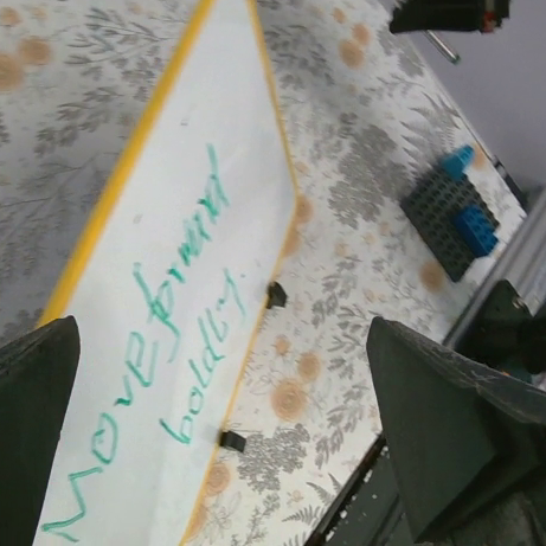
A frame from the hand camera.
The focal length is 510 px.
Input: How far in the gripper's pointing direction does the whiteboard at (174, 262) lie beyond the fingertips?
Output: approx. 11.6 cm
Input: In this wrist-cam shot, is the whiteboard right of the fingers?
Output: no
